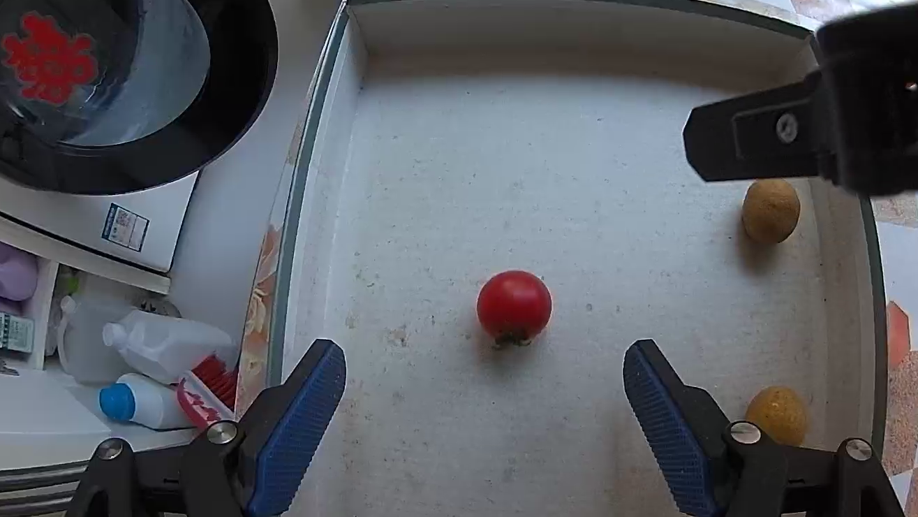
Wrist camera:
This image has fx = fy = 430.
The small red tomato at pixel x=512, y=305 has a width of 0.9 in.
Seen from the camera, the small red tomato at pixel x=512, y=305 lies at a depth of 5.0 in.
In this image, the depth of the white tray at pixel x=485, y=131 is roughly 6.6 in.
